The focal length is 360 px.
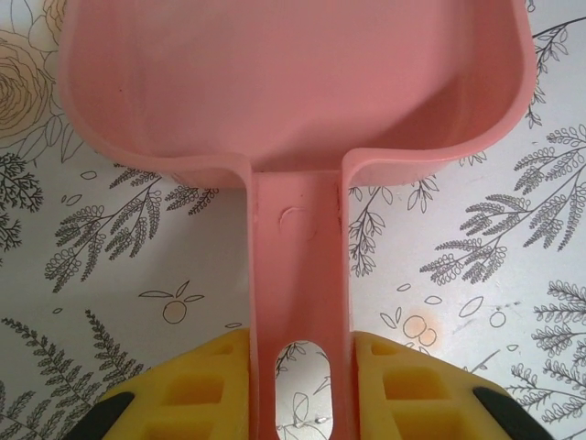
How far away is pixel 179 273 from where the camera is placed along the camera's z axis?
12.8cm

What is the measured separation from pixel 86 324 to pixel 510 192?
16.4 centimetres

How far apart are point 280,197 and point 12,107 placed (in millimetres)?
111

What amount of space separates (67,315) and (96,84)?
80 mm

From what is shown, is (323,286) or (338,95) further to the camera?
(338,95)

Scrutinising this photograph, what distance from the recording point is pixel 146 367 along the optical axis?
4.96 inches

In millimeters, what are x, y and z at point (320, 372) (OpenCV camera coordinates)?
(9, 55, 129)

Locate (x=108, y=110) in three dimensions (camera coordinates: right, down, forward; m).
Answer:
(-0.061, -0.036, 0.115)

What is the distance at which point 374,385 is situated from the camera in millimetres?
65

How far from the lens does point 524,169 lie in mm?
137

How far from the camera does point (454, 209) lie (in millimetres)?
135

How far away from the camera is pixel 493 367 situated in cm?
13.2

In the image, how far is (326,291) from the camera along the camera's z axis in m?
0.088

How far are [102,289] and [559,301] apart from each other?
171 mm

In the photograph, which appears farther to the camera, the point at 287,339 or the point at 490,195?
the point at 490,195

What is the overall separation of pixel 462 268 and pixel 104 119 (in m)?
0.134

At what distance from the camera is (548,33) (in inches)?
5.54

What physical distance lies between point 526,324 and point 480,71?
94 mm

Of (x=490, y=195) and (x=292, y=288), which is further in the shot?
(x=490, y=195)

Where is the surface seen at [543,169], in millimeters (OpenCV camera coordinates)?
(96, -20, 138)

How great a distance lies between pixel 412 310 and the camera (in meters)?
0.132
